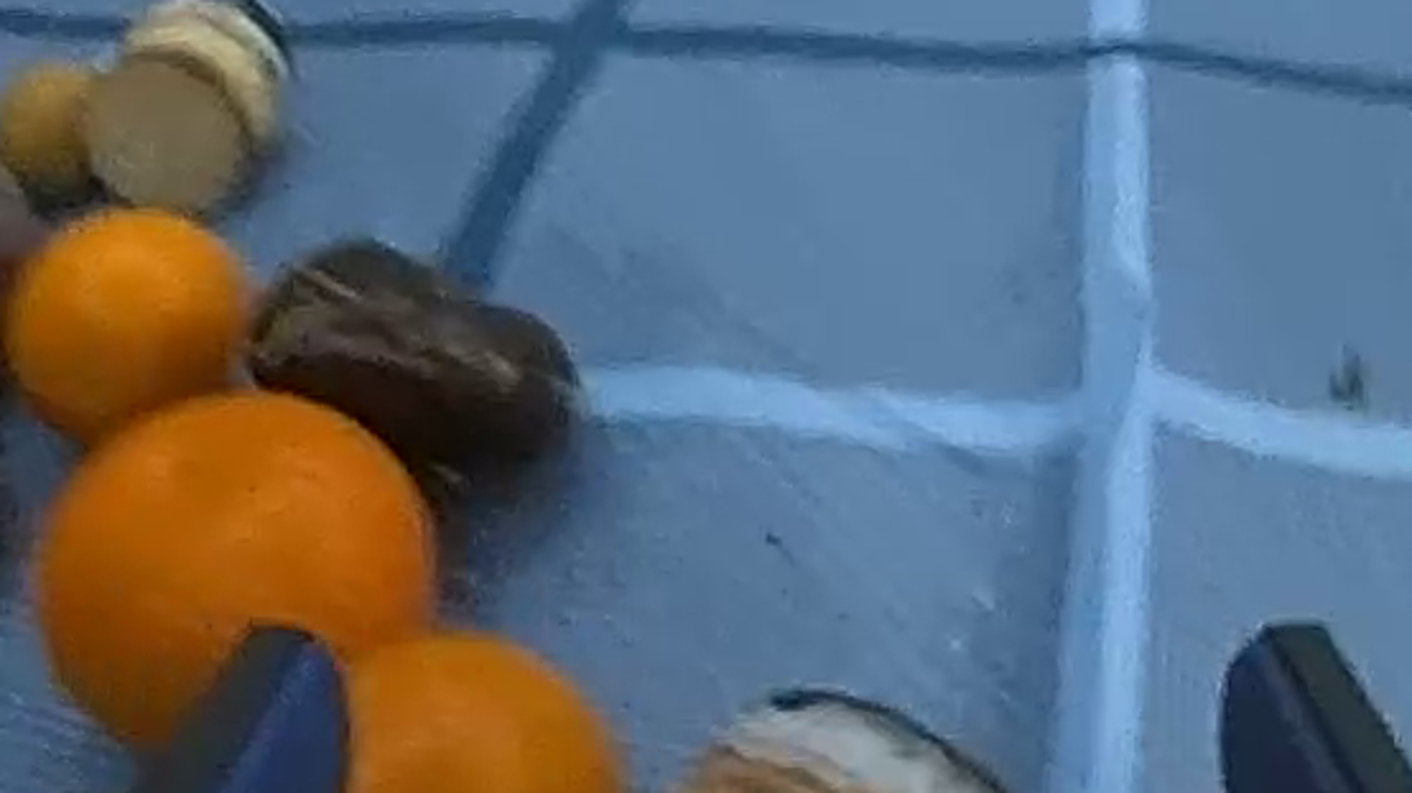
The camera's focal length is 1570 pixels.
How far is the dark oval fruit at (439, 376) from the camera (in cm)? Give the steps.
Actual size ~ 4.4 cm
Opposite edges: (277, 276), (559, 450)
Apparent size = sqrt((559 - 277)**2 + (450 - 276)**2) = 331 px
Depth = focal length * actual size / apparent size = 1570 * 4.4 / 331 = 20.9 cm
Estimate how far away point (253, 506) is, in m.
0.16
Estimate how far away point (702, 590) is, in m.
0.19
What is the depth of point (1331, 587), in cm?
18.8
